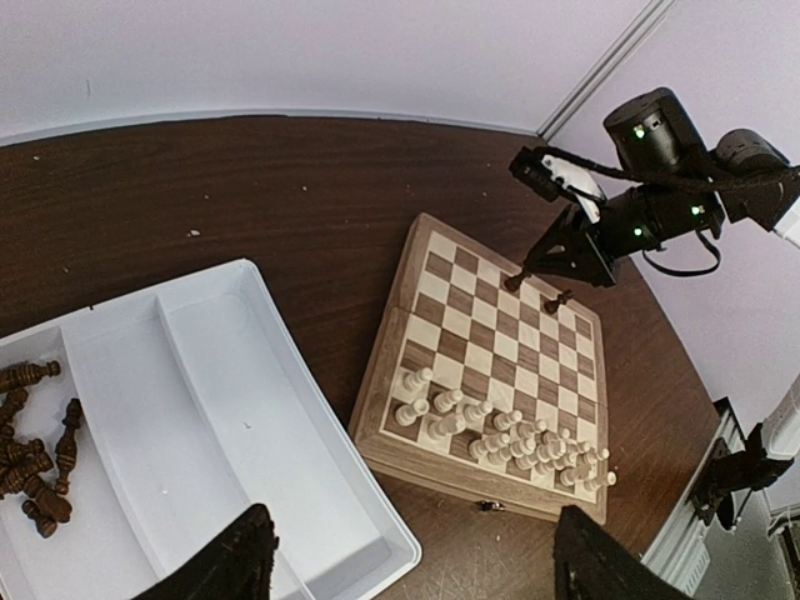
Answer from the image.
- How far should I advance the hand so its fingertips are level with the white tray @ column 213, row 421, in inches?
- Roughly 6.2 in.
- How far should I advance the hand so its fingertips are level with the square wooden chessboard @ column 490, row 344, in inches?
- Roughly 12.1 in.
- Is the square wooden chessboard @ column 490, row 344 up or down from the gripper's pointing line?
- It's down in the gripper's frame.
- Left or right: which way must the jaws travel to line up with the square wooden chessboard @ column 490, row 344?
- Hmm, right.
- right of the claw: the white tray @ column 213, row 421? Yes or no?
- no
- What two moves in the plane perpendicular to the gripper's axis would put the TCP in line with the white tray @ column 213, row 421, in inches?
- It's 5.9 in left and 4.1 in down in the gripper's frame.
